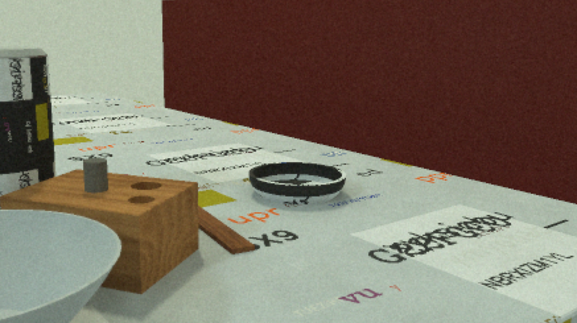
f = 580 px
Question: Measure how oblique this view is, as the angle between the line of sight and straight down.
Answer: 77°

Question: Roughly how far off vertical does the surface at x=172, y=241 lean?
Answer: 0°

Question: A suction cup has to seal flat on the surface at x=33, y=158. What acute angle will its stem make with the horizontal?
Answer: 0°

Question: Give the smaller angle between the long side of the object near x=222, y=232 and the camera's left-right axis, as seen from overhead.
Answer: 59°

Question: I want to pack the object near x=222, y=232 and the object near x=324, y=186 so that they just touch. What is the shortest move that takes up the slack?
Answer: 5.3 cm

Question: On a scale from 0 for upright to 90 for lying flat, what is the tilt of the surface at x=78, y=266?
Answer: 39°

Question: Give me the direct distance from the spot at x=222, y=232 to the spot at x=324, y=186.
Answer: 10.5 cm

